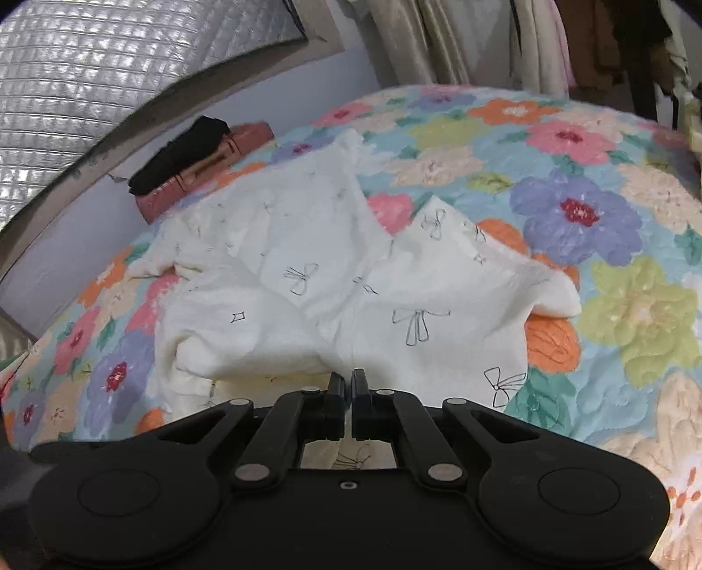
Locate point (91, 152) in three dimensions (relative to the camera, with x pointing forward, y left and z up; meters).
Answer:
(0.722, 0.820, 0.487)

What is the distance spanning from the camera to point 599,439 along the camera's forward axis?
0.146m

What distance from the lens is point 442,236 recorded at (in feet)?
0.879

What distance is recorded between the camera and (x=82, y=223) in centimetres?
80.0

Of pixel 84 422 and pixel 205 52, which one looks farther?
pixel 205 52

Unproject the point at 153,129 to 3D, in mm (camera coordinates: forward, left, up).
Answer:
(825, 635, 576)

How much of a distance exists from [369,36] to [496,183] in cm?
130.2

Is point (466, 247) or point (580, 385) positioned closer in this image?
point (580, 385)

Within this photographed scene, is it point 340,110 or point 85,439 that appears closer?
point 85,439

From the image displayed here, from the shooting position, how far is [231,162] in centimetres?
79.4

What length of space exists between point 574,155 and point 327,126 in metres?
0.588

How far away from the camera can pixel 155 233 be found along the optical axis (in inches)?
24.47

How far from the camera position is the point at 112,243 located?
897mm

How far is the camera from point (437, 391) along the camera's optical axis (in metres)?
0.197

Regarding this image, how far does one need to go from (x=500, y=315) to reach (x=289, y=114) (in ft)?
3.981

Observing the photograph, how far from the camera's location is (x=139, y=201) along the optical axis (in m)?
0.713

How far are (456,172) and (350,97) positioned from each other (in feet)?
3.652
